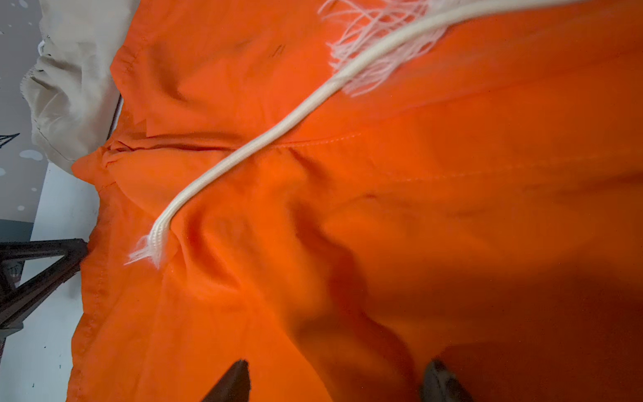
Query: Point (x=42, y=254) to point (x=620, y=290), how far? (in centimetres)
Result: Estimated: 37.3 centimetres.
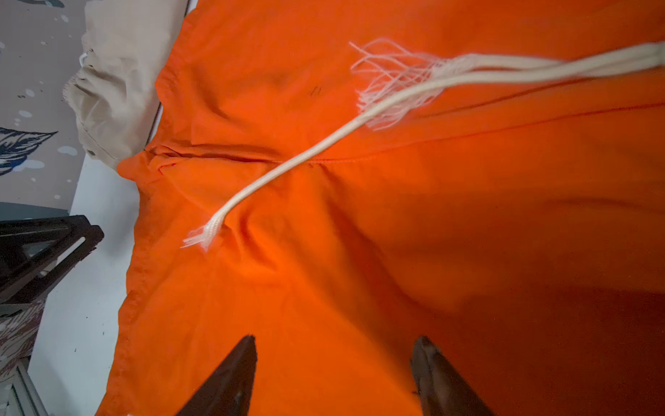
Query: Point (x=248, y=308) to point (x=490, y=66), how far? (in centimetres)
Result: Estimated: 19.8 centimetres.
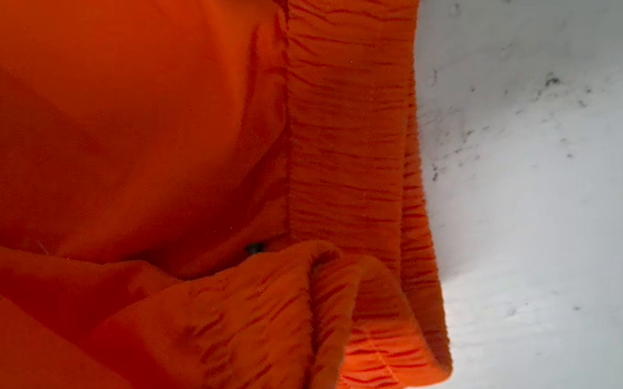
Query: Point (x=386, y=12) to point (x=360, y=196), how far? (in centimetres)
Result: Estimated: 6.0 centimetres.
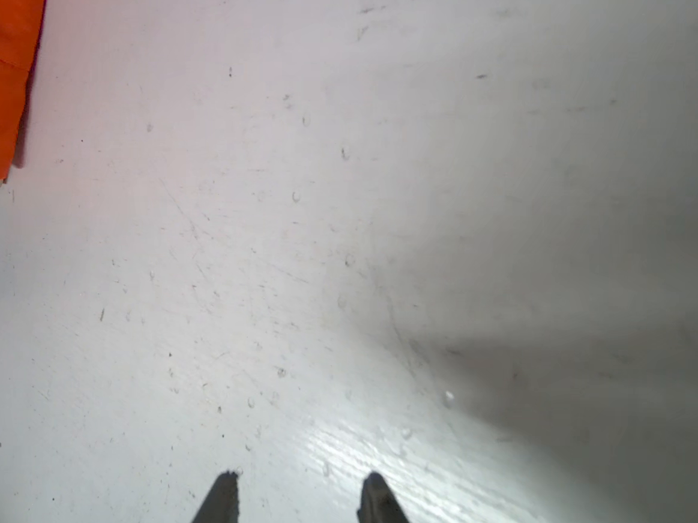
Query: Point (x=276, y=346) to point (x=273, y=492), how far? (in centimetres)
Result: Estimated: 5.4 centimetres.
